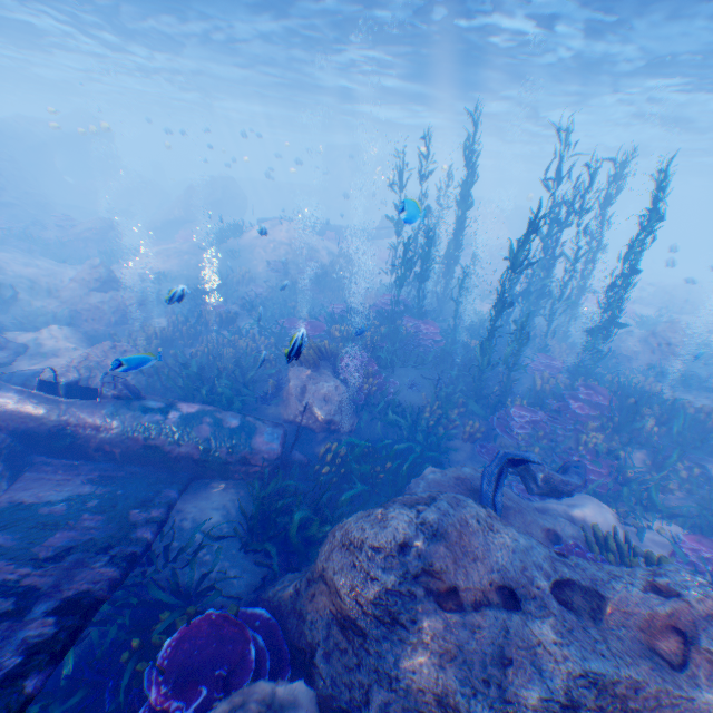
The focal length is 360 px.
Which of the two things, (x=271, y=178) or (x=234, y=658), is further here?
(x=271, y=178)

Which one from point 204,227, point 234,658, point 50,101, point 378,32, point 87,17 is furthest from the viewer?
point 50,101

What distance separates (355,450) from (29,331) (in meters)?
12.4

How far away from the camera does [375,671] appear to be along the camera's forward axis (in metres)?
4.09

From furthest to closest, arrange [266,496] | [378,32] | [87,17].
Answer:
1. [87,17]
2. [378,32]
3. [266,496]

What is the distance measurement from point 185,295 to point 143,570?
540cm

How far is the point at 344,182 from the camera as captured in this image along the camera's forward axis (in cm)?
4522

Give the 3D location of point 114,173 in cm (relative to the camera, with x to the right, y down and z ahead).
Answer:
(-2574, -1947, 3788)

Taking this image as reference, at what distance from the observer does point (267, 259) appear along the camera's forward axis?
20578mm

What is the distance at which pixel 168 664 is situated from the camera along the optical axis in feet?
12.8

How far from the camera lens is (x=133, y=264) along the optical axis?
20156 millimetres

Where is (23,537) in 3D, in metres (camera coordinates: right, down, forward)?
(-4.51, 2.46, 4.84)

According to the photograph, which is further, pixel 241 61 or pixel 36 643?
pixel 241 61

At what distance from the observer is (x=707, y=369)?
1684 centimetres

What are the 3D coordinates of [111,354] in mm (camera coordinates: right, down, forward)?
(-6399, -44, 9328)

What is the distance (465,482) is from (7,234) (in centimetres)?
2469

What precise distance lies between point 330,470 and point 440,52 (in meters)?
21.4

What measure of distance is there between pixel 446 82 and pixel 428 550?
2753 cm

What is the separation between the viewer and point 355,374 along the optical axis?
10609 millimetres

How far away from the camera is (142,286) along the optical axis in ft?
61.4

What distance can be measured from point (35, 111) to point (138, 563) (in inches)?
3548

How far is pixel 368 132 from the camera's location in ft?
145

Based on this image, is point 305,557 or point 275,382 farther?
point 275,382
